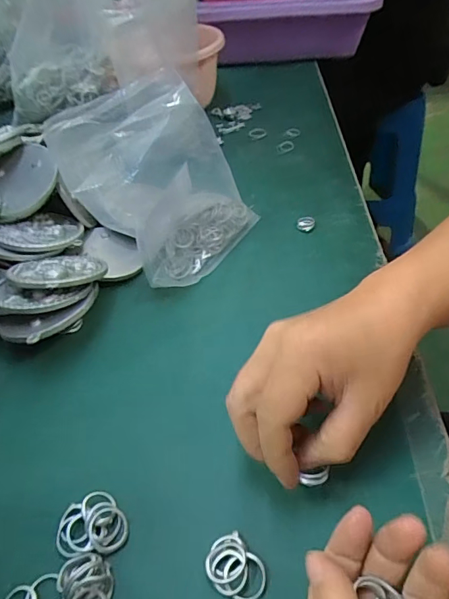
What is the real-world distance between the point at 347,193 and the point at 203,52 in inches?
9.61

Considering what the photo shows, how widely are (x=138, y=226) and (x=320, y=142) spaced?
0.271 meters

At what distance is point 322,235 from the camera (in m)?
0.425

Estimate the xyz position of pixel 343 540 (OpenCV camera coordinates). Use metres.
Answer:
(0.056, 0.112, 0.210)

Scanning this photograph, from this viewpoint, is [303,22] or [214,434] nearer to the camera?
[214,434]

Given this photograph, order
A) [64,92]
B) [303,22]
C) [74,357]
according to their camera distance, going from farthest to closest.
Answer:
[303,22] > [64,92] > [74,357]

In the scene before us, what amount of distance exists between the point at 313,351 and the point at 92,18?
0.728m

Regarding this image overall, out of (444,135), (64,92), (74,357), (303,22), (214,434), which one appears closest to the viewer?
(214,434)

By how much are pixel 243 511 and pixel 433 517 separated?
0.103 meters

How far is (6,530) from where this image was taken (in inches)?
10.23

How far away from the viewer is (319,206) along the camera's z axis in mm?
452

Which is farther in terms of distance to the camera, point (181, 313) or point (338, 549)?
point (181, 313)

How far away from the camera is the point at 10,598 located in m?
0.234

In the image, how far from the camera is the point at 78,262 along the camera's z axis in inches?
14.51

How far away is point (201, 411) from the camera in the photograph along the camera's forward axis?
0.307 meters

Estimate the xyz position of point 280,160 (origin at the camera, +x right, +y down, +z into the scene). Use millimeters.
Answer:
(66, -164, 533)

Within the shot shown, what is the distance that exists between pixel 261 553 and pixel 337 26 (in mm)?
678

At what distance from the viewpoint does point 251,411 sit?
24.1 cm

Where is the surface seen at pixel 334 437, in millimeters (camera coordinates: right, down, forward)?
(57, 71, 232)

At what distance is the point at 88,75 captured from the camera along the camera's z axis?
0.597m

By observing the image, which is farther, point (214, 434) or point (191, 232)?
point (191, 232)

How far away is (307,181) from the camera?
488 millimetres

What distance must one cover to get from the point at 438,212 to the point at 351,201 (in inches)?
49.10
